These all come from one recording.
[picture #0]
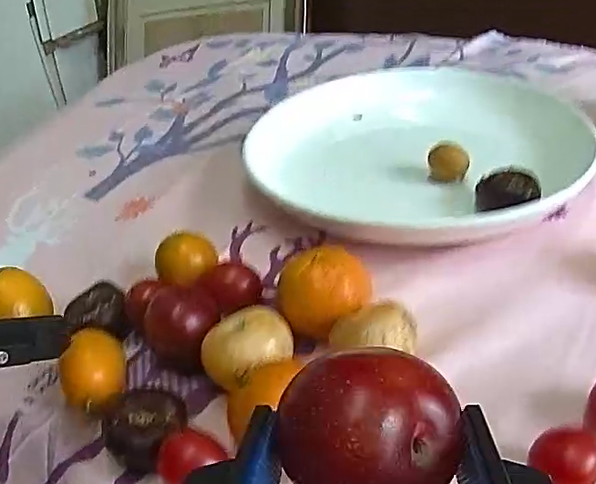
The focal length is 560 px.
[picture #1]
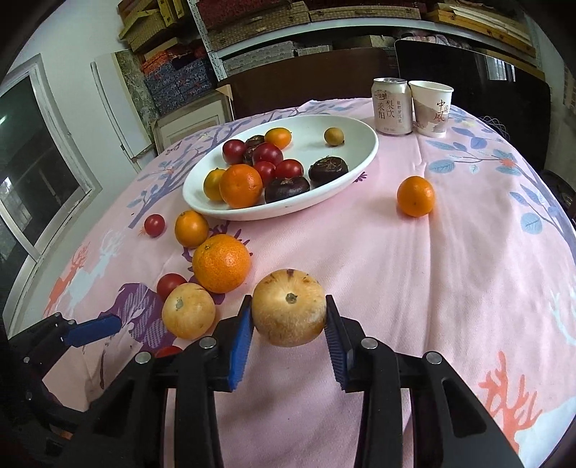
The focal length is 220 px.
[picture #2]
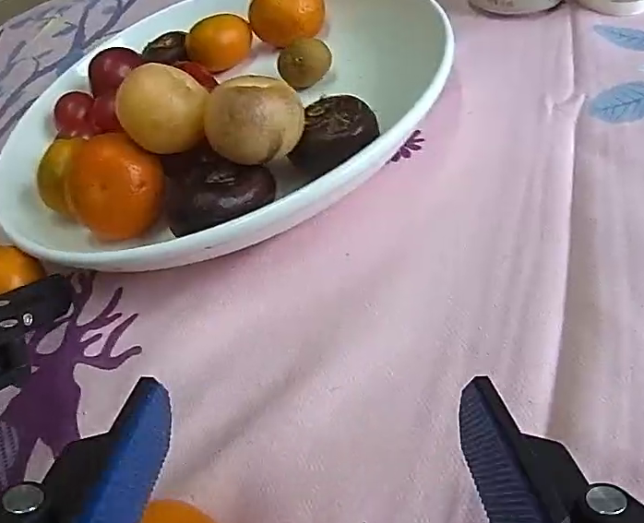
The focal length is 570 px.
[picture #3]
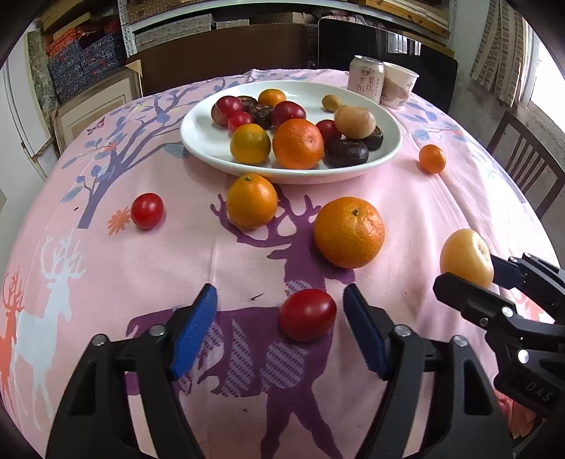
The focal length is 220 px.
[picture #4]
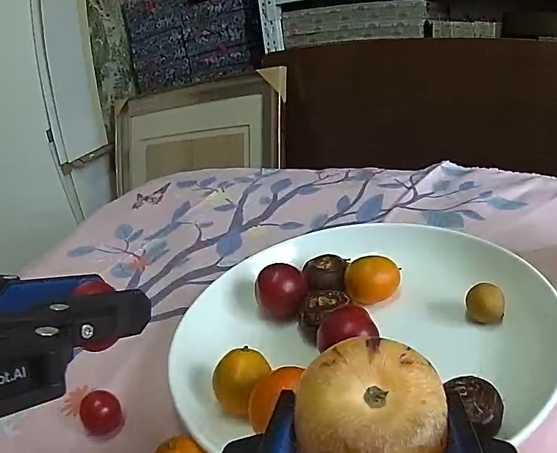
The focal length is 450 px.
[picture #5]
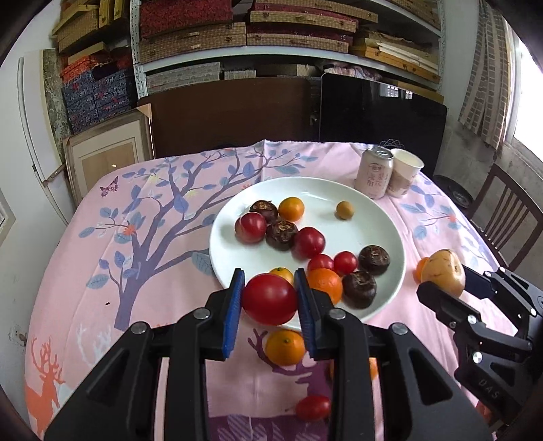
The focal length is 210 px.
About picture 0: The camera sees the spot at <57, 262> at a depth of 38.6 centimeters.
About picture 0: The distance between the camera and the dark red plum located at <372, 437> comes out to 9.8 centimeters.
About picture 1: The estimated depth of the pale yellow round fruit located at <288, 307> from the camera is 10.2 centimeters.
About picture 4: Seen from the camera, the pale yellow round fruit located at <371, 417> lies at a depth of 9.5 centimeters.
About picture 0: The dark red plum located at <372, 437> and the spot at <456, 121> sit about 40.5 centimeters from each other.
